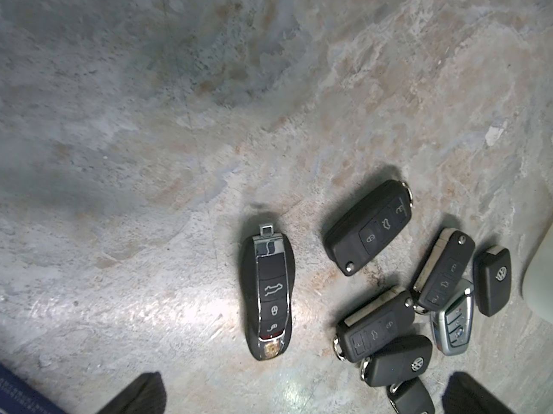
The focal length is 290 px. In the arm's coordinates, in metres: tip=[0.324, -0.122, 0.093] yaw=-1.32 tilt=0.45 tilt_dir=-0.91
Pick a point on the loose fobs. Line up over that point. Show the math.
Loose fobs: at (268, 290)
Spot straight below the gripper: (250, 286)
Offset right in the image ~ 0.008 m
Offset up in the image ~ -0.003 m
Image right, in the arm's axes = (cos(yaw), sin(yaw)) = (cos(-1.32), sin(-1.32)) = (0.248, -0.969)
Image up, in the arm's axes = (-sin(yaw), cos(yaw)) = (0.969, 0.248)
Move = offset right * image right + offset up * image up = 0.008 * (0.248, -0.969) + (-0.003) * (0.969, 0.248) = (-0.001, -0.008) m
Target = tip + move = (0.324, -0.122) + (-0.001, -0.008) = (0.323, -0.130) m
Length of the move = sqrt((-0.001)**2 + (-0.008)**2) = 0.008 m
Lined up to begin with (within 0.02 m)? 0.008 < 0.02, so yes
